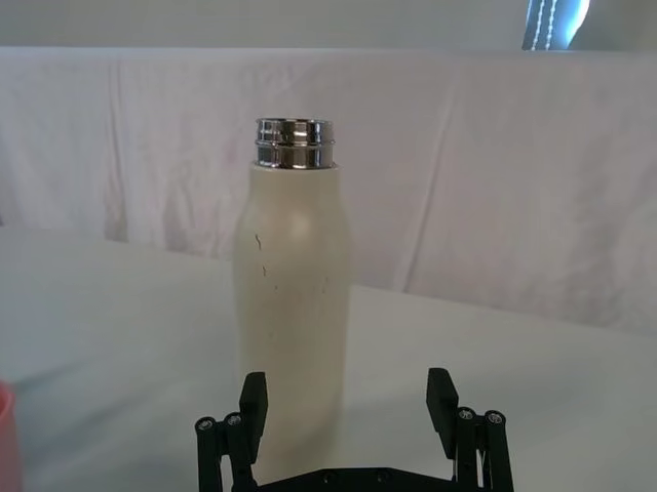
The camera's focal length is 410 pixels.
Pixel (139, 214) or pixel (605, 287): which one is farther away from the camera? pixel (139, 214)
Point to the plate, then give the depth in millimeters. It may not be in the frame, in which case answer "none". none
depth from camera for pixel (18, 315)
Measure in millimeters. 446
